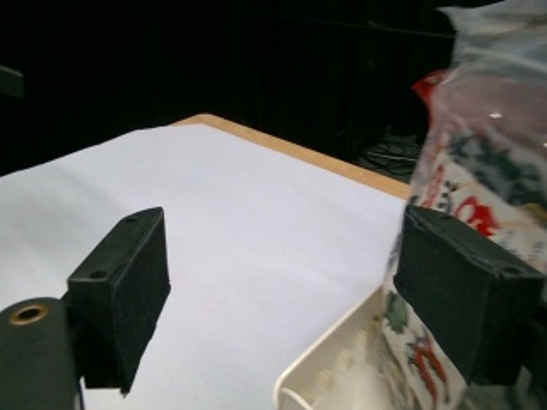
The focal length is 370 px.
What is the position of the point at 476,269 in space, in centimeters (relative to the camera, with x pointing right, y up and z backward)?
(3.9, -1.2, -7.3)

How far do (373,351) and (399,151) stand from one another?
6.516ft

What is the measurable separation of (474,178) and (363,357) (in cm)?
18.5

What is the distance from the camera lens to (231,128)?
0.737 meters

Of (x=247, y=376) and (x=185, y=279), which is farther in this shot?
(x=185, y=279)

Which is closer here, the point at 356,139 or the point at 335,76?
the point at 335,76

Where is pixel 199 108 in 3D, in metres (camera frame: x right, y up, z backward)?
(-0.328, 0.424, -1.613)

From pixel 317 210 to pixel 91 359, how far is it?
427 mm

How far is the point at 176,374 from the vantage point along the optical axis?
0.952 ft

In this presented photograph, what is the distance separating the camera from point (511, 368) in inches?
2.88

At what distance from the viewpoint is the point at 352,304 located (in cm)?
35.8

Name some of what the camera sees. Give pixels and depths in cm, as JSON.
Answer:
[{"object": "bag", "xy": [520, 154], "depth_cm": 16.1}]

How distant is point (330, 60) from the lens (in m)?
1.592

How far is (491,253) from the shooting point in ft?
0.251

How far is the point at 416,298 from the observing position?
0.310ft

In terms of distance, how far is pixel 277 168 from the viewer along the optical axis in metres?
0.578

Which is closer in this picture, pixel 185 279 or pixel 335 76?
pixel 185 279

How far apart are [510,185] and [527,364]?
4.50 inches
